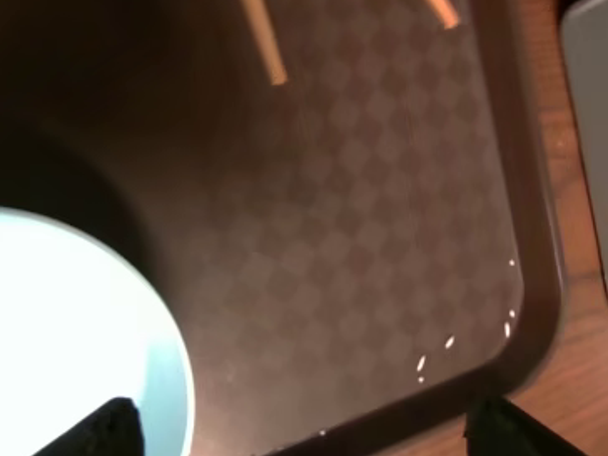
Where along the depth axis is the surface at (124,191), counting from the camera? 0.200 metres
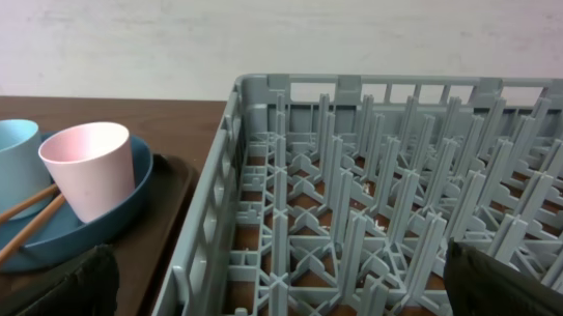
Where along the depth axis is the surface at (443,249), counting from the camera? 0.300 metres
